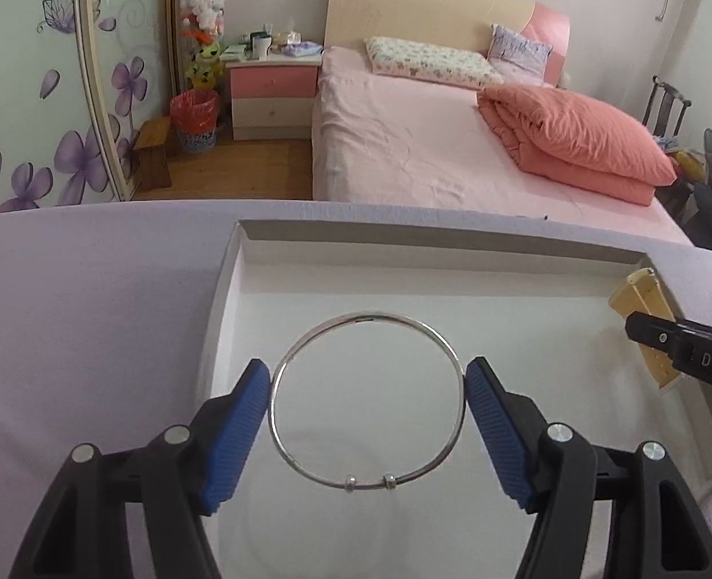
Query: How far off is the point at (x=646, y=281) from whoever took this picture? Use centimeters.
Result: About 18 cm.
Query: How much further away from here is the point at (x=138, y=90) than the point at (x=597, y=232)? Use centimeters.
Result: 93 cm more distance.
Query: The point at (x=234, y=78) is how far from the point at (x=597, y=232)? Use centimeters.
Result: Approximately 171 cm.
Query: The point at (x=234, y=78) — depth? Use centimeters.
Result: I'd say 142 cm.
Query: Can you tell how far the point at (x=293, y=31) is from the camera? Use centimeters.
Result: The camera is 151 cm from the point at (x=293, y=31).
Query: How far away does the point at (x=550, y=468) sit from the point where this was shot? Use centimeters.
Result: 6 cm, roughly.
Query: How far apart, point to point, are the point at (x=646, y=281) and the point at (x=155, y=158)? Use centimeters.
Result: Around 166 cm, point to point.
